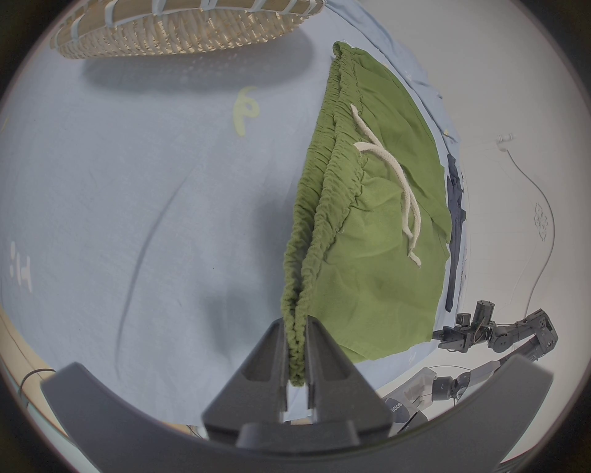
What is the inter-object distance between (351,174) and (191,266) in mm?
120

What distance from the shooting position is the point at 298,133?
0.125m

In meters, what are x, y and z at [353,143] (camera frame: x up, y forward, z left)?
(0.073, 0.111, -0.046)

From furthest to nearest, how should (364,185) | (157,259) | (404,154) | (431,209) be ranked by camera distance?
(431,209) > (404,154) > (364,185) > (157,259)

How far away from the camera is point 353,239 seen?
0.348 ft

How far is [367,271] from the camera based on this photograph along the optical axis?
132 millimetres

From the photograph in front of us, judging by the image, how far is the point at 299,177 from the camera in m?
0.125

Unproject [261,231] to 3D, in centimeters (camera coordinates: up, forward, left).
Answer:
(0.3, 10.9, 2.3)

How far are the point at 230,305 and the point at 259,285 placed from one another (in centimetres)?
2.4

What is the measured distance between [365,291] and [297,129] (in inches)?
5.97

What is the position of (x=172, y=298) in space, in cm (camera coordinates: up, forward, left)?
(-3.8, 7.9, 7.5)

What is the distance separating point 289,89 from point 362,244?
0.159 m

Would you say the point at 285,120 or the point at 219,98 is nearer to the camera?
the point at 219,98

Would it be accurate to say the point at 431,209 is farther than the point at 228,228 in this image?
Yes

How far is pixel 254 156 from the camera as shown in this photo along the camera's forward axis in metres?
0.107

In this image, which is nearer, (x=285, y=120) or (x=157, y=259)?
(x=157, y=259)

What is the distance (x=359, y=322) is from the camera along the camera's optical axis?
4.66 inches

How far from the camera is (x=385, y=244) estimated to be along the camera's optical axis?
118 mm

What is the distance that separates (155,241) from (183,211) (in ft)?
0.082

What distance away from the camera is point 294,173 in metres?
0.123

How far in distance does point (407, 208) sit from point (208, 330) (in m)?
0.189

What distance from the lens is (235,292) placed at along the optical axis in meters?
0.099

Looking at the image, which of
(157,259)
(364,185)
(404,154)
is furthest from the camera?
(404,154)
